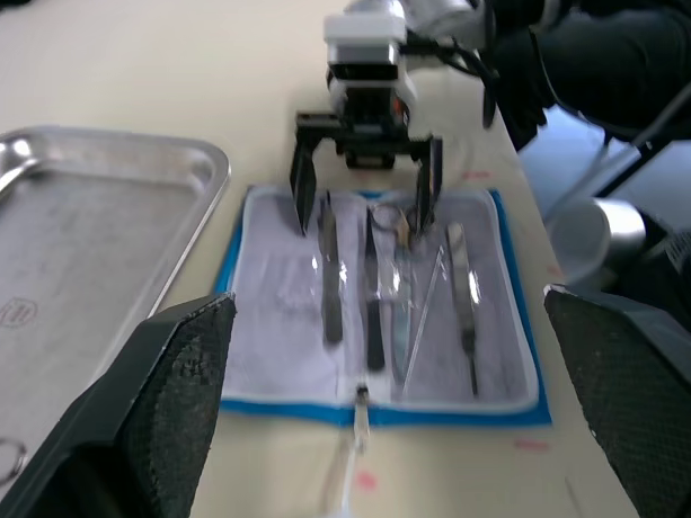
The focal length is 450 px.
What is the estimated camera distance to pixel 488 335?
0.779 ft

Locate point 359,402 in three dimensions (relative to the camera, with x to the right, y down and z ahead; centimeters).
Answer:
(0.7, 7.0, 21.8)

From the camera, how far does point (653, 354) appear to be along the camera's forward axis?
0.217ft

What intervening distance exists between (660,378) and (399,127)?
256mm

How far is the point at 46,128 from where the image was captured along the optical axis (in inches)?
13.25

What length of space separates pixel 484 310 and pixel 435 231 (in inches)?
2.63

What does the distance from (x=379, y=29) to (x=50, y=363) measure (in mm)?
268

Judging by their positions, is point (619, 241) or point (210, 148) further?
point (619, 241)

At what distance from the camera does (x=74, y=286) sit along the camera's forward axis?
0.29 meters

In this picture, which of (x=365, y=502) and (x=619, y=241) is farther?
(x=619, y=241)

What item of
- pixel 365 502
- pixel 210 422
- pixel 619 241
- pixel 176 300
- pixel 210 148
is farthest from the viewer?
pixel 619 241

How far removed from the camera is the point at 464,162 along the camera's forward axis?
346 mm

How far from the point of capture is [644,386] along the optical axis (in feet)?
0.22

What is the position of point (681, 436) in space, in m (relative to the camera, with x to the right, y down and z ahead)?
(0.048, 0.025, 0.062)

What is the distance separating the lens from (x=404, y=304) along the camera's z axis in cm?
25.6

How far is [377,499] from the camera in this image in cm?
19.4

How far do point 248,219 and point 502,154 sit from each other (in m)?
0.20

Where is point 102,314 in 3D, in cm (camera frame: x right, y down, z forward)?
(-15.2, 3.5, 27.7)

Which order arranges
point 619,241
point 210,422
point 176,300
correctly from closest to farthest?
1. point 210,422
2. point 176,300
3. point 619,241

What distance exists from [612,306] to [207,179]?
29.9cm

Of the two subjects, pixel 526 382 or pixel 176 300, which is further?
pixel 176 300

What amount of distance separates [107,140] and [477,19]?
11.43 inches

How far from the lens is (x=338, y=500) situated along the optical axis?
0.20 meters
